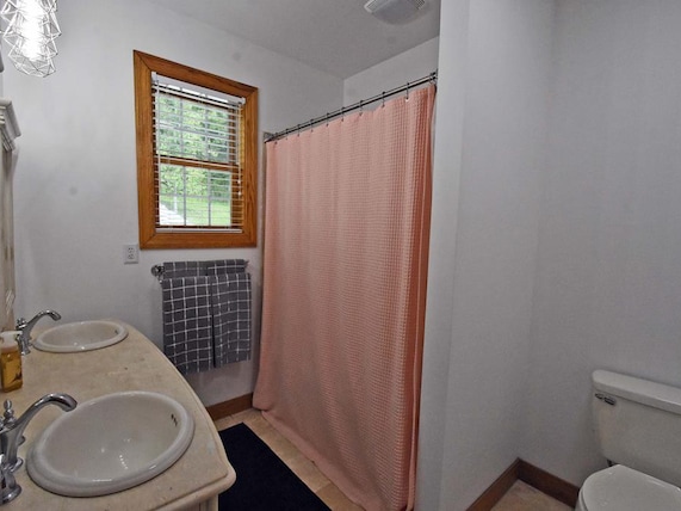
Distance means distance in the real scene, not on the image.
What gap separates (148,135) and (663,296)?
261 cm

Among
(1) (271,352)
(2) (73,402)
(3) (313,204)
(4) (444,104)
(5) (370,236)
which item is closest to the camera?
(2) (73,402)

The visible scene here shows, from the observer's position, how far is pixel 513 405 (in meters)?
1.77

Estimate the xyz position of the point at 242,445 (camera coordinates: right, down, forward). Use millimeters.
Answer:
(-598, 1156, 2008)

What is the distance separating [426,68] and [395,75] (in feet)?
0.82

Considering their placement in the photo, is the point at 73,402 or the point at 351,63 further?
the point at 351,63

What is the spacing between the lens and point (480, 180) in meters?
1.34

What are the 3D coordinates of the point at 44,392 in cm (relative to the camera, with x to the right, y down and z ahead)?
(-96, 44, 104)

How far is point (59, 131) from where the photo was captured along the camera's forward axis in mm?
1581

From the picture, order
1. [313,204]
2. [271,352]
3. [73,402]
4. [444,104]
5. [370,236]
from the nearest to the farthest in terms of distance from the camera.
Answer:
[73,402]
[444,104]
[370,236]
[313,204]
[271,352]

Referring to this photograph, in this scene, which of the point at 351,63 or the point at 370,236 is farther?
the point at 351,63

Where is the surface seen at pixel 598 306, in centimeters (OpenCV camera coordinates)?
(121, 24, 162)

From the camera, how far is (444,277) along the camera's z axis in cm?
130

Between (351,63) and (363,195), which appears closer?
(363,195)

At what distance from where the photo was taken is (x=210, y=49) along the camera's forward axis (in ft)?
6.69

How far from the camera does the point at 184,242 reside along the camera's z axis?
79.3 inches

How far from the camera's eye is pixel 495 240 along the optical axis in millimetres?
1487

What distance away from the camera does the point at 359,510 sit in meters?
1.60

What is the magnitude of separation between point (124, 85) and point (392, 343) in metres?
1.93

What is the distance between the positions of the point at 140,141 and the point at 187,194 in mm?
377

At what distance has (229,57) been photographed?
6.97 feet

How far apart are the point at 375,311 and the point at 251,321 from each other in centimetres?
106

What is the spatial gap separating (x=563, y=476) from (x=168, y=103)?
9.66ft
